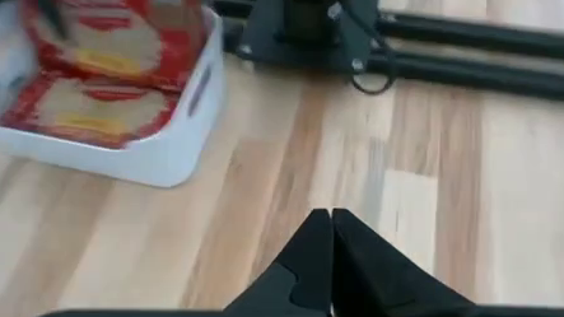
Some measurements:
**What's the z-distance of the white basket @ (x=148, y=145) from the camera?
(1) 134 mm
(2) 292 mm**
2

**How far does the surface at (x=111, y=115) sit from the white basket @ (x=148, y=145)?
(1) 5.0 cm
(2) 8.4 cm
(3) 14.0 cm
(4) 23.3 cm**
2

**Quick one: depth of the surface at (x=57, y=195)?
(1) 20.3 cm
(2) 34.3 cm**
2

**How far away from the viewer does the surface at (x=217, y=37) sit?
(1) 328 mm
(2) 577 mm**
1

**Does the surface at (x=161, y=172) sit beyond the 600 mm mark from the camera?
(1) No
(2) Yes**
1

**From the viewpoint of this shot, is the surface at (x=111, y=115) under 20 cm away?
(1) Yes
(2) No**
2

